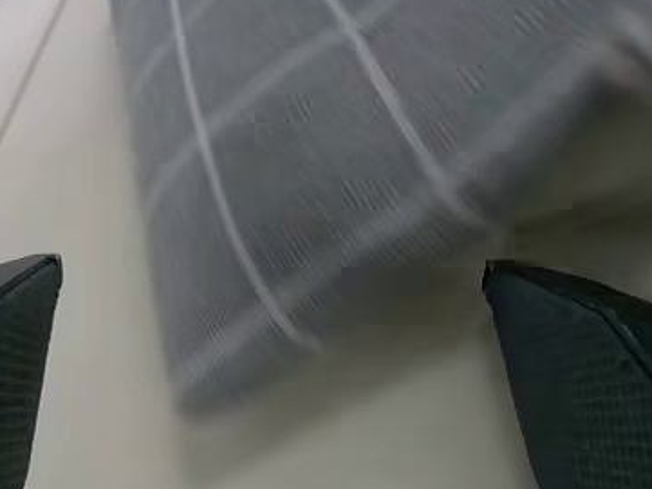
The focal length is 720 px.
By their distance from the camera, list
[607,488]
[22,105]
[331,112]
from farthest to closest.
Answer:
1. [22,105]
2. [331,112]
3. [607,488]

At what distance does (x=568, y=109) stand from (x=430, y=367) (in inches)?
1.83

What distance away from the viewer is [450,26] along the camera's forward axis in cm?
10.3

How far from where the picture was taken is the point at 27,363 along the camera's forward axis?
0.079 m

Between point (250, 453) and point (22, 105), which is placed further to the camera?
point (22, 105)

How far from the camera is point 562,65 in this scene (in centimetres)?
8.3

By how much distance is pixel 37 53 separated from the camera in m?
0.310

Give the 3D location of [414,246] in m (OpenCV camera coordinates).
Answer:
(0.011, 0.000, 0.097)

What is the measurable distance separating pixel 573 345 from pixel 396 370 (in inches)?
1.56

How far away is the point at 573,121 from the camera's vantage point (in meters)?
0.085

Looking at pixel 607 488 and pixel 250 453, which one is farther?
pixel 250 453

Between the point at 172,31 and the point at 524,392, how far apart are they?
11.9 cm

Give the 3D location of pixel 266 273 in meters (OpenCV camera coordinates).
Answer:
(-0.010, 0.005, 0.114)

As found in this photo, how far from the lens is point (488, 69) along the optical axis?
9.4 centimetres

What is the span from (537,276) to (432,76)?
3.2 cm

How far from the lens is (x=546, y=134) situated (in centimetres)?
8.7

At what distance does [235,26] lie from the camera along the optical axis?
14.8 centimetres

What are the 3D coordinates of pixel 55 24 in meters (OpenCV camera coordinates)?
(-0.125, -0.103, 0.315)

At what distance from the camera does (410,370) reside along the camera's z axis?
4.54 inches

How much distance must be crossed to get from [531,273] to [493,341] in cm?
2.1

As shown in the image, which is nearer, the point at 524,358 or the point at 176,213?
the point at 524,358

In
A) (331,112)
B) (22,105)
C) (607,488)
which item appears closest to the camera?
(607,488)
